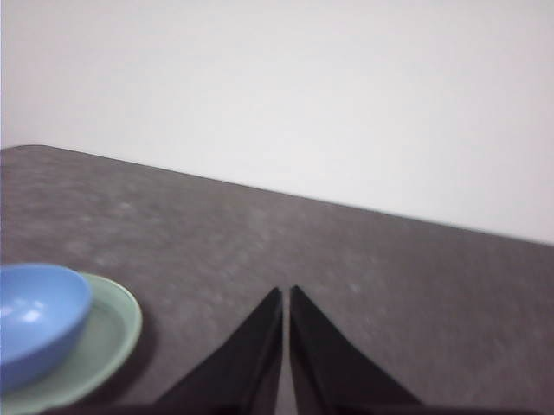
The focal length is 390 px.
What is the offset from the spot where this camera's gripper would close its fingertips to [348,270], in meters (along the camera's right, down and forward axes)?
(0.088, 0.059, 0.415)

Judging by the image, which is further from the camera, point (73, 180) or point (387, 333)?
point (73, 180)

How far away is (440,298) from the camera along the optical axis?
1.622 feet

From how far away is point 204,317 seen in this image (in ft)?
1.387

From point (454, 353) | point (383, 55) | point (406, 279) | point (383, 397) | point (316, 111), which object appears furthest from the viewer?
point (316, 111)

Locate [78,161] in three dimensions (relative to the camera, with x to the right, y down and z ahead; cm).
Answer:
(-44.8, -9.9, 85.6)

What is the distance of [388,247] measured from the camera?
0.608 meters

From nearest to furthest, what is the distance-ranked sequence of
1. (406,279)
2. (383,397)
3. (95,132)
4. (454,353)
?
1. (383,397)
2. (454,353)
3. (406,279)
4. (95,132)

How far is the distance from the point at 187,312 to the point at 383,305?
9.05 inches

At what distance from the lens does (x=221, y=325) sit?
16.27 inches

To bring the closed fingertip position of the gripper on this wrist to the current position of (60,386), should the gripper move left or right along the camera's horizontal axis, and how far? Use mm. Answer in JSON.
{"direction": "left", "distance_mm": 185}

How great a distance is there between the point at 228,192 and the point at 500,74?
0.499 m

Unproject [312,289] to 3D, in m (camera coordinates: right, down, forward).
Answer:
(0.035, 0.104, 0.488)

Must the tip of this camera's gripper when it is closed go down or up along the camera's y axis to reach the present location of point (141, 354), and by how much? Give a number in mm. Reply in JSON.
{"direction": "down", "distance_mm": 110}

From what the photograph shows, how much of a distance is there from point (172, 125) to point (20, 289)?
1.602 ft

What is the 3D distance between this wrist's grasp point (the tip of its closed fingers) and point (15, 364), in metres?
0.257

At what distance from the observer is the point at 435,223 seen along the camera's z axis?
71.3cm

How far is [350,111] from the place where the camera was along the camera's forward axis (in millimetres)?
682

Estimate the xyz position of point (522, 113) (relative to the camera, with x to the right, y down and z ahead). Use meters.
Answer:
(0.370, -0.144, 0.608)

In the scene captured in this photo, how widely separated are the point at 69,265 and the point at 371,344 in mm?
376

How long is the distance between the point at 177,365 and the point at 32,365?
117mm

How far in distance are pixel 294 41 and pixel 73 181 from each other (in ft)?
1.599

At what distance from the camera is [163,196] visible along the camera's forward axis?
28.20 inches

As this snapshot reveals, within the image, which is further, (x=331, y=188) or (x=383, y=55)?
(x=331, y=188)

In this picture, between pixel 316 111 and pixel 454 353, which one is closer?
pixel 454 353

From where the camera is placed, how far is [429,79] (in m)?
0.628

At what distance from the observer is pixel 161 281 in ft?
1.565
